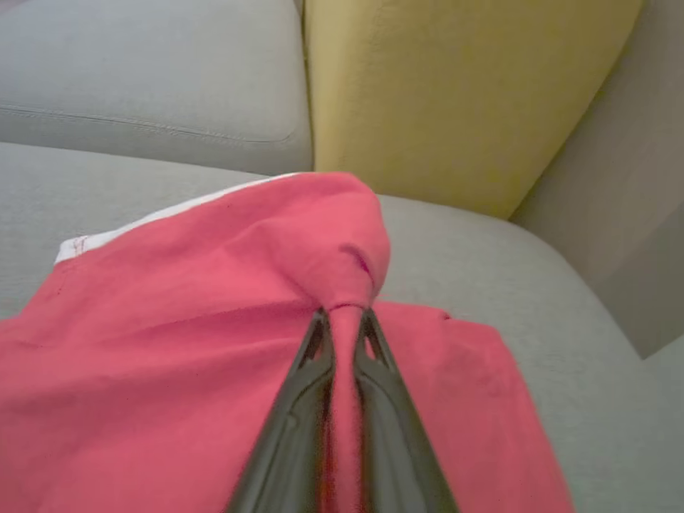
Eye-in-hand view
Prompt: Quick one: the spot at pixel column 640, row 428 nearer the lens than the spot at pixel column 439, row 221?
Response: yes

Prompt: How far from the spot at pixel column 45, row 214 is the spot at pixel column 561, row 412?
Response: The distance separating the spot at pixel column 561, row 412 and the spot at pixel column 45, row 214 is roughly 39.4 centimeters.

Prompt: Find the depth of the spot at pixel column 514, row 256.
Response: From the viewpoint of this photo, the spot at pixel column 514, row 256 is 35.8 centimeters away.

